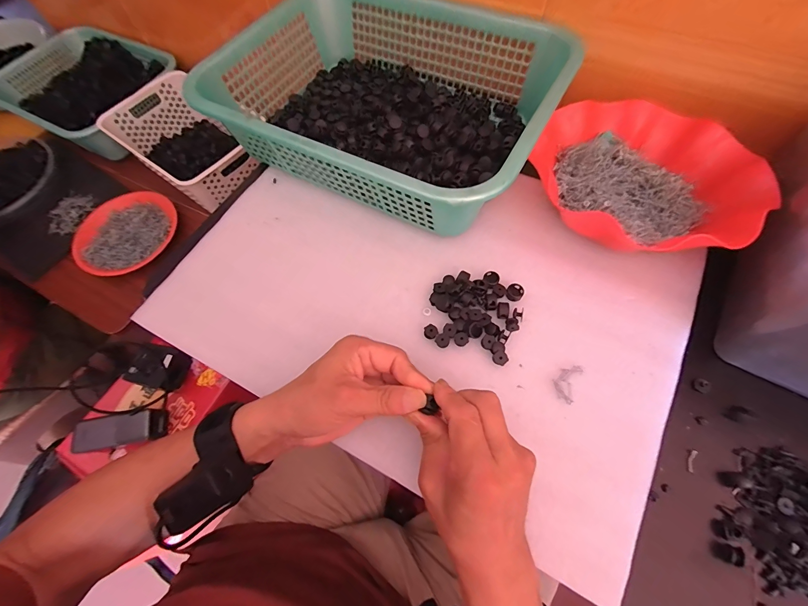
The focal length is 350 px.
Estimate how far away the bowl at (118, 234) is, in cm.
70.9
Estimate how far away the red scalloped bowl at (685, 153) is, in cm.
36.8
